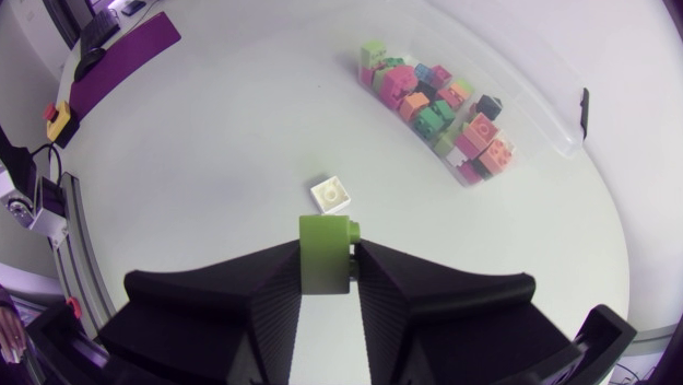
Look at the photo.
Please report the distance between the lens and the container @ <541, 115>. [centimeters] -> 14cm
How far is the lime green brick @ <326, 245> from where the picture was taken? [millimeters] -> 97mm
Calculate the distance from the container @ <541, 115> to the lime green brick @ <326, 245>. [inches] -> 7in
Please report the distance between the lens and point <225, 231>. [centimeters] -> 26cm
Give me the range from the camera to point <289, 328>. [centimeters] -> 8cm
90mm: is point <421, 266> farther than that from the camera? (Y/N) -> N
